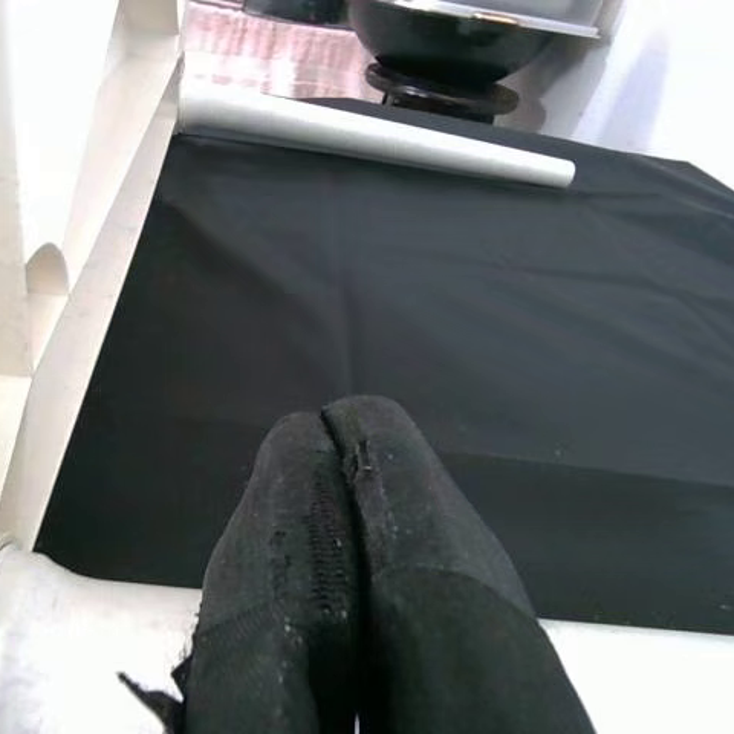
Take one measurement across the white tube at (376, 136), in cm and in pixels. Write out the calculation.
Actual size ≈ 3.4 cm
Edge pixels: (373, 159), (379, 120)
Apparent size = √((379 − 373)² + (159 − 120)²) = 39 px
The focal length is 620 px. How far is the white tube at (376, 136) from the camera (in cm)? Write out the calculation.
Depth = focal length × actual size / apparent size = 620 × 3.4 / 39 = 54.1 cm
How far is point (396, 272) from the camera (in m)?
0.395
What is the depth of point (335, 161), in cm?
54.8
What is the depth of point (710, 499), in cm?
27.4
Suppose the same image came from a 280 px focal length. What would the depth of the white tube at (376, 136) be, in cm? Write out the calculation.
Depth = focal length × actual size / apparent size = 280 × 3.4 / 39 = 24.4 cm
